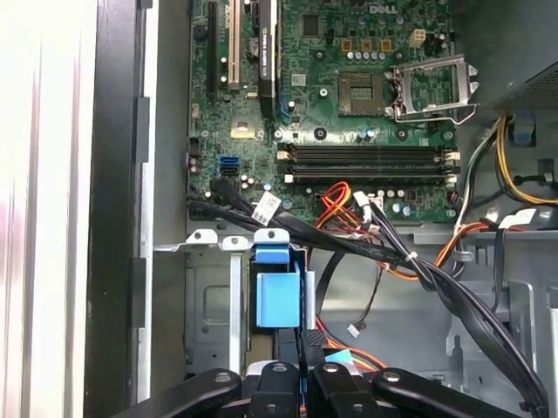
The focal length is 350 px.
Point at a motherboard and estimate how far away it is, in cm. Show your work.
Pixel: (309, 102)
Endpoints: (191, 111), (454, 111)
Apparent size = 454 - 191 = 263 px
Physical size ≈ 23.4 cm
Depth = focal length * physical size / apparent size = 350 * 23.4 / 263 = 31.1 cm
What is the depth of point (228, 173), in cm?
30.8
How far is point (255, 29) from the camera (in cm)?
31.8
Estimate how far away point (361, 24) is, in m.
0.322
